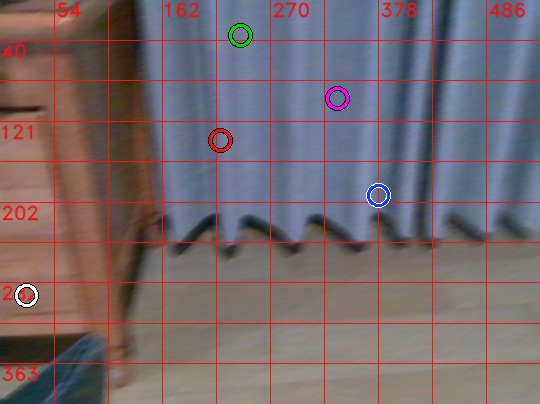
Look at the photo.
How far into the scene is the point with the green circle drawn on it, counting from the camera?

Looks like 90.3 centimetres.

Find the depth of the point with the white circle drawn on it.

69.6 centimetres.

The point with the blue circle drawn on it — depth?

That's 105.7 centimetres.

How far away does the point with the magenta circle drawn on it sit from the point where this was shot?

95.1 centimetres.

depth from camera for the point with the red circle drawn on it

Depth: 96.4 centimetres.

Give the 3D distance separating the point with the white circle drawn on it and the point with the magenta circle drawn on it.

About 55.1 centimetres apart.

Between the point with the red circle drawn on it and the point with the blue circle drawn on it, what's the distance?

30.9 centimetres

